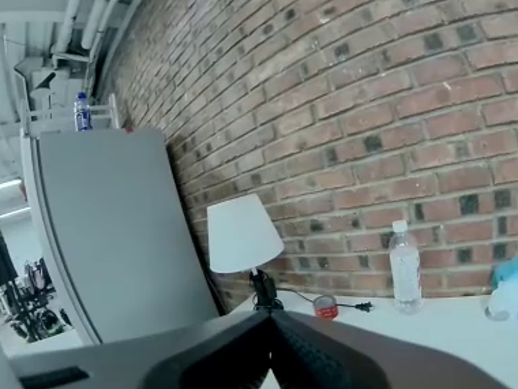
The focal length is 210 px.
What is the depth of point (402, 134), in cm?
38.7
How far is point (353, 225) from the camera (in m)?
0.51
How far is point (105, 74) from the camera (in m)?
1.35
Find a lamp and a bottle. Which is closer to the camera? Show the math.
Lamp: at (244, 239), depth ≈ 49.2 cm
Bottle: at (402, 246), depth ≈ 38.6 cm
Comparison: 38.6 < 49.2
Answer: bottle
